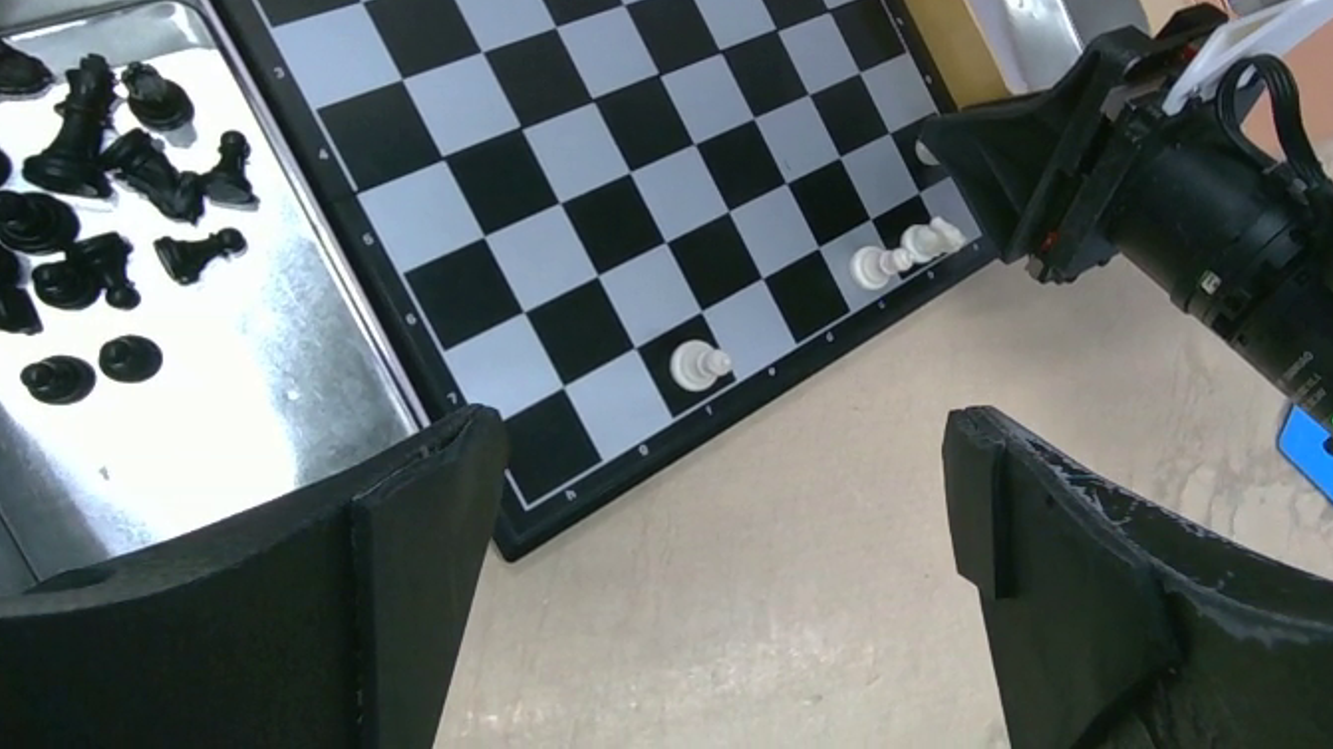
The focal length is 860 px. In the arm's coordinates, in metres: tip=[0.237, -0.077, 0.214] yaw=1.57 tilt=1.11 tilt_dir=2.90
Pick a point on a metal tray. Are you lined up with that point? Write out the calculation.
Metal tray: at (62, 485)
Spot straight below the gripper: (537, 452)
Offset right in the picture ~ -0.142 m
Offset up in the picture ~ -0.012 m
Picture right, in the arm's axes = (cos(yaw), sin(yaw)) = (cos(1.57), sin(1.57)) = (0.001, 1.000)
Picture up, in the arm's axes = (-sin(yaw), cos(yaw)) = (-1.000, 0.001)
Move = offset right * picture right + offset up * picture up = -0.142 * (0.001, 1.000) + (-0.012) * (-1.000, 0.001) = (0.012, -0.142) m
Target = tip + move = (0.237, -0.077) + (0.012, -0.142) = (0.249, -0.219) m
Length of the move = sqrt(0.012**2 + (-0.142)**2) = 0.143 m
Lined up (within 0.02 m)? 0.143 >= 0.02, so no
